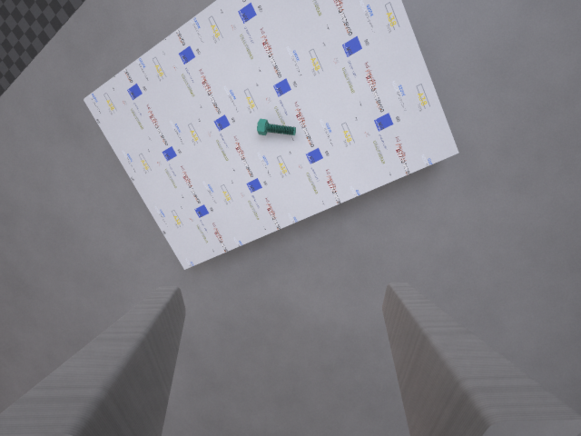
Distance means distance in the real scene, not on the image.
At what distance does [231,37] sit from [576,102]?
0.229 meters

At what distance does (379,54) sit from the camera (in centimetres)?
19.1

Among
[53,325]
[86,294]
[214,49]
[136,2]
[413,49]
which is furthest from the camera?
[53,325]

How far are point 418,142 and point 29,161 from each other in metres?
0.352

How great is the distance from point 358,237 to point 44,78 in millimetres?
307

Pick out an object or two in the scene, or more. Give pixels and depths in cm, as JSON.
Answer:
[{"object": "book", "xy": [280, 78], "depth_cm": 20.7}, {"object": "bolt", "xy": [273, 128], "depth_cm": 21.1}]

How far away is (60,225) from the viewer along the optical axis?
12.50 inches

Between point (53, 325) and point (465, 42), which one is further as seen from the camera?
point (53, 325)

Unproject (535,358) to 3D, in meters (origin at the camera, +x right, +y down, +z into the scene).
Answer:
(0.203, 0.116, 0.257)

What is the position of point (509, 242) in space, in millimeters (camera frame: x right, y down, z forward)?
(166, 19, 234)

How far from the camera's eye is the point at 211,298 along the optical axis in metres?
0.306

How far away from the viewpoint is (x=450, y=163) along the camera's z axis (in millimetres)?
226

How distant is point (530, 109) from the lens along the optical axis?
0.679 feet

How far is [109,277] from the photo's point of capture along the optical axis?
12.78 inches

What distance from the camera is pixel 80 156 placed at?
28.9cm

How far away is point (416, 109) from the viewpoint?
19.6cm

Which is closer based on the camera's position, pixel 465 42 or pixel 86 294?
pixel 465 42

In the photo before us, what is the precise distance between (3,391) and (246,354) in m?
0.375
